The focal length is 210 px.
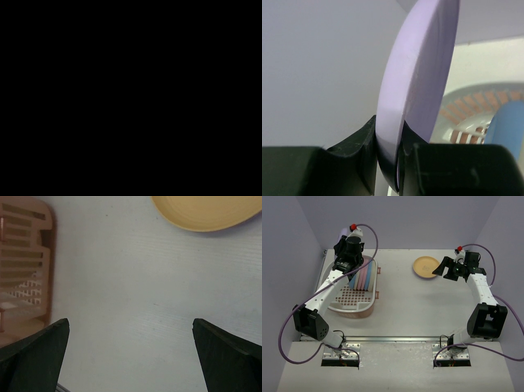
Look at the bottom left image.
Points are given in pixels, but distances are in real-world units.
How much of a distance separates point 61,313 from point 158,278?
28.2 centimetres

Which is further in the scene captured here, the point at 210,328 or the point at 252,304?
the point at 252,304

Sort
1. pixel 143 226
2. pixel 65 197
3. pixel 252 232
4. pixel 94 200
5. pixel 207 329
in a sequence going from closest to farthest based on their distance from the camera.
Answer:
pixel 207 329, pixel 252 232, pixel 143 226, pixel 94 200, pixel 65 197

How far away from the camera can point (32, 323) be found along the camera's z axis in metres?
0.504

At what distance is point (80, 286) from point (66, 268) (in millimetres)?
62

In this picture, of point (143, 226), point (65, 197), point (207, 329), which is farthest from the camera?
point (65, 197)

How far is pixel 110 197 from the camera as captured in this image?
1.317 feet

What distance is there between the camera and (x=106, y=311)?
42.8 centimetres

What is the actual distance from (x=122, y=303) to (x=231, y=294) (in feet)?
0.639

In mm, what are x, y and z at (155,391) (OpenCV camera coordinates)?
(44, 176, 372)

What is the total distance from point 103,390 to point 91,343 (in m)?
0.104

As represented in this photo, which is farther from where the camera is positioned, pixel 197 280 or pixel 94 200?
pixel 94 200

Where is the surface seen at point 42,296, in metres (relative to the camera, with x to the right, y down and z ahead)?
(-0.216, 0.007, 0.506)

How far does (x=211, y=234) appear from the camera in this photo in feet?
0.978

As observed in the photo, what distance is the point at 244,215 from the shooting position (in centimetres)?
24.8

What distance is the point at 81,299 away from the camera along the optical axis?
46.9 cm

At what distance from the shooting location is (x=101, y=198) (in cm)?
41.4

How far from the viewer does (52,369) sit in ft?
0.389

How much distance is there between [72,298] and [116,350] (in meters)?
0.166

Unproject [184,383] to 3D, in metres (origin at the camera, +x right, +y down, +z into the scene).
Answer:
(0.088, 0.147, 0.339)

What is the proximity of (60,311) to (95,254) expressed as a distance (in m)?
0.178

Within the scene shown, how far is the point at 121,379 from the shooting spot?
0.416 metres

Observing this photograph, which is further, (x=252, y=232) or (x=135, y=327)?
(x=135, y=327)
